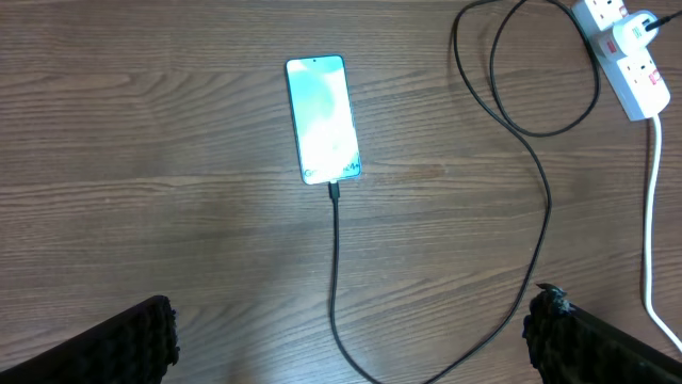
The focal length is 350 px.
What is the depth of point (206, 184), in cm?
42.0
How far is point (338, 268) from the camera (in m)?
0.45
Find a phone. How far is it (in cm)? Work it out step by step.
Location: (315, 74)
Edge pixels: (312, 58), (333, 181)
Span in pixels = √((333 − 312)² + (181 − 58)²) = 125 px
True span ≈ 15.7 cm
Distance = focal length × true span / span in pixels = 350 × 15.7 / 125 = 44.0 cm
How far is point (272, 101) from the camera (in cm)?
43.5
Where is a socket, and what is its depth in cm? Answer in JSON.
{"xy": [633, 75], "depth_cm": 50.7}
